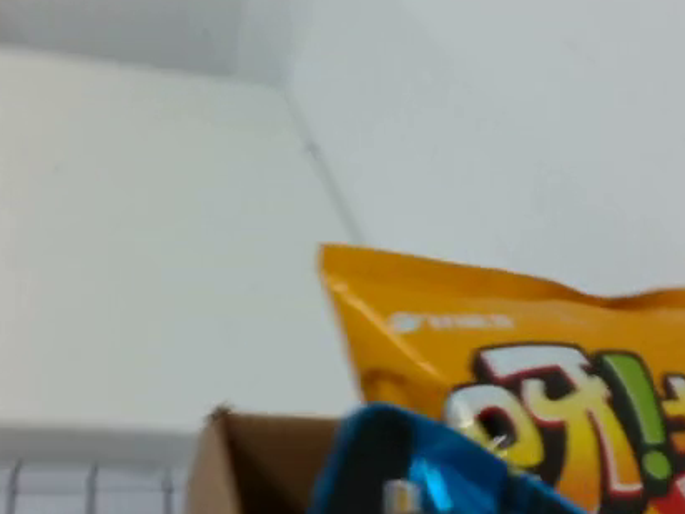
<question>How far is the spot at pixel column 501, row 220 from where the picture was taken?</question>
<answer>roughly 61.5 cm</answer>
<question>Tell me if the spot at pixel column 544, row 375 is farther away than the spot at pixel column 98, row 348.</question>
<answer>no</answer>
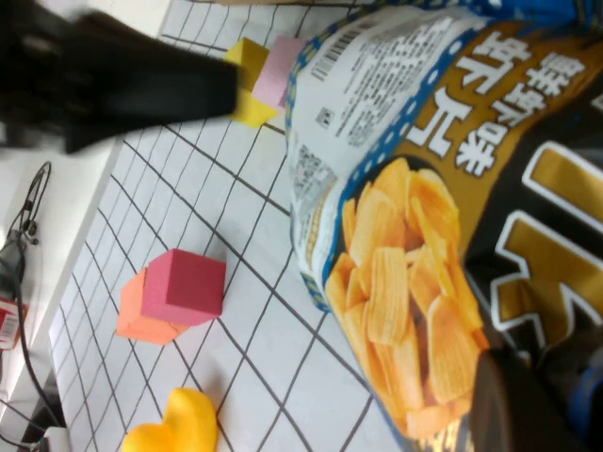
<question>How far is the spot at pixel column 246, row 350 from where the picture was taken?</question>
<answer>roughly 30.8 cm</answer>
